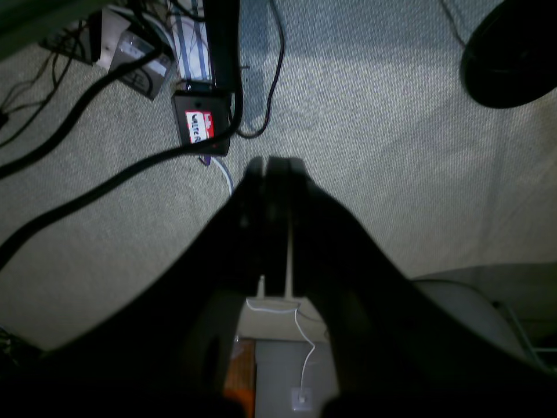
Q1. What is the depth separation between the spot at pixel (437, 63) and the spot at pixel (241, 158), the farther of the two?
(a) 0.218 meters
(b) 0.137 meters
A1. b

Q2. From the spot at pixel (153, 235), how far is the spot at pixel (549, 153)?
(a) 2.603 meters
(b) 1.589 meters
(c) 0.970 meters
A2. c

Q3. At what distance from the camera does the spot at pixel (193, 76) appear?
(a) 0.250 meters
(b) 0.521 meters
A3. b

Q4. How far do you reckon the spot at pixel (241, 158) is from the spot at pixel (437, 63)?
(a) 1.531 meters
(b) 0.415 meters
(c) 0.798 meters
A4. b

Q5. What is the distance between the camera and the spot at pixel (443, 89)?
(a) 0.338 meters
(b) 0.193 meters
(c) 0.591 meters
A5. c

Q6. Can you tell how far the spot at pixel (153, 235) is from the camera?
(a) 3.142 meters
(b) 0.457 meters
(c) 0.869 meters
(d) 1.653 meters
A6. c

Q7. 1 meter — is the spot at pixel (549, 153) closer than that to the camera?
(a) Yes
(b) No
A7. a

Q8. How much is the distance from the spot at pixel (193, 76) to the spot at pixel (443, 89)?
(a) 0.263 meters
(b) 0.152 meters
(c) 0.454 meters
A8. c

